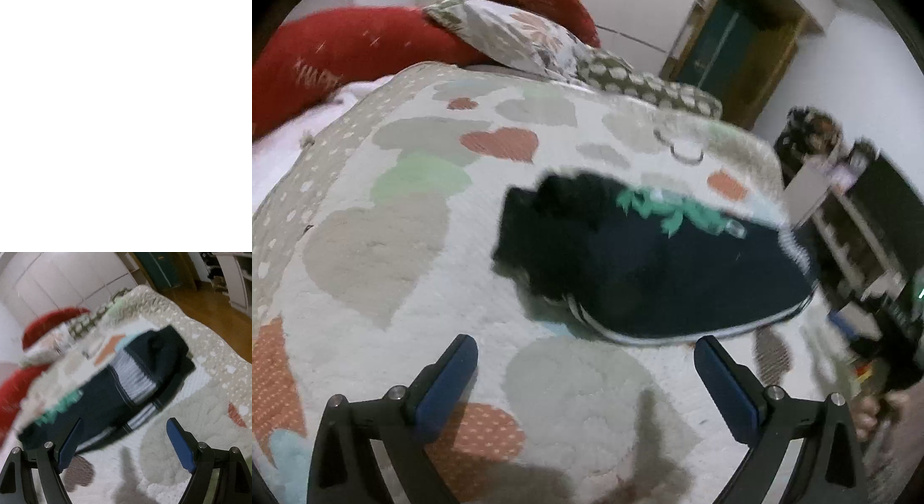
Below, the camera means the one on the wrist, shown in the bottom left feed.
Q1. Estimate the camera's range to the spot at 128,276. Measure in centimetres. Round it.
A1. 150 cm.

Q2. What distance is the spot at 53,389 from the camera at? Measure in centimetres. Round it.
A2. 41 cm.

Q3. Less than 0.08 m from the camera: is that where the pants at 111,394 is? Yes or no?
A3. No.

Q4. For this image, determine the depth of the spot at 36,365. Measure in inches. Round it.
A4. 27 in.

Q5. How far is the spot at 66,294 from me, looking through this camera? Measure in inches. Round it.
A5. 62 in.

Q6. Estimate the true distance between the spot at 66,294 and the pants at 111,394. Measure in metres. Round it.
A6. 2.20 m.

